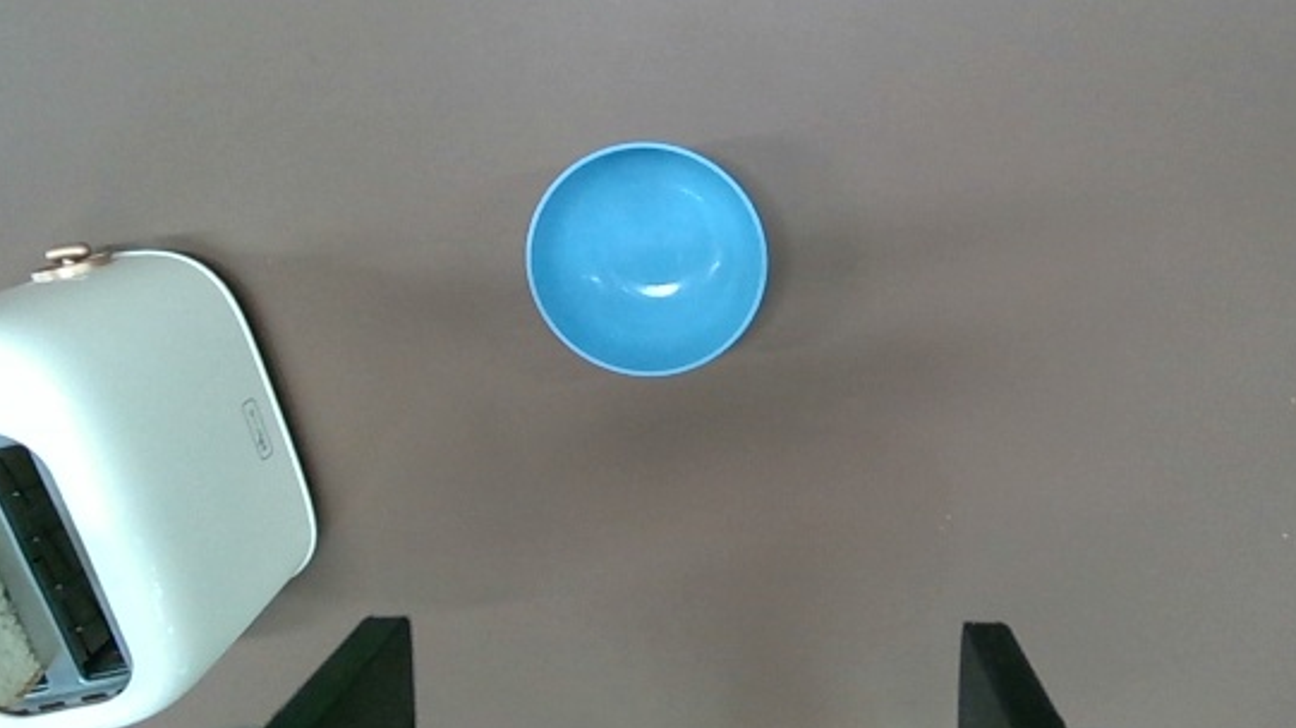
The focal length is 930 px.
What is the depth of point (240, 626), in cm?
52.8
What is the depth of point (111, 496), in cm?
44.1
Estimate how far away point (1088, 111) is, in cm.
55.0
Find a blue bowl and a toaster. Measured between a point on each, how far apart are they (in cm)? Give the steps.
Blue bowl: pixel (643, 245), depth ≈ 55.8 cm
Toaster: pixel (144, 501), depth ≈ 45.6 cm
Offset across the image ≈ 27.0 cm
Depth offset = 55.8 − 45.6 = 10.2 cm
Total distance = √(offset across the image² + depth offset²) = √(27.0² + 10.2²) = 28.9 cm
